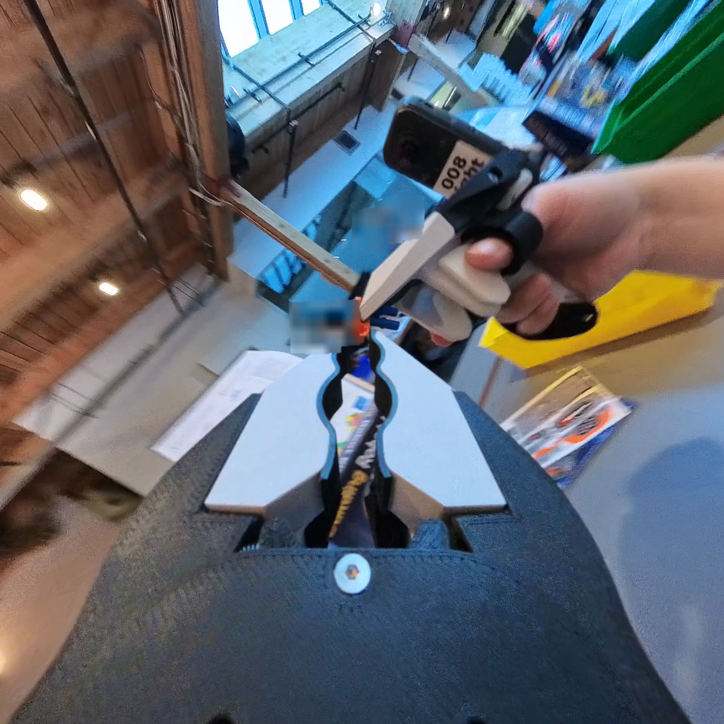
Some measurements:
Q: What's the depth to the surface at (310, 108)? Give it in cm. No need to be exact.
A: ~491 cm
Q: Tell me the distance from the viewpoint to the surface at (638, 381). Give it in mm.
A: ~380 mm
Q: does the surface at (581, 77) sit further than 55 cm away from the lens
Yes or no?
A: yes
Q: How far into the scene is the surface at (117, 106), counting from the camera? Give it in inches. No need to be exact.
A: ~94 in
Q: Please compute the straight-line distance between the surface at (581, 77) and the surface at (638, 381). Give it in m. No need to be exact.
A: ~1.05 m
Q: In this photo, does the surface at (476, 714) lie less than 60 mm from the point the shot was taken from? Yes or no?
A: yes
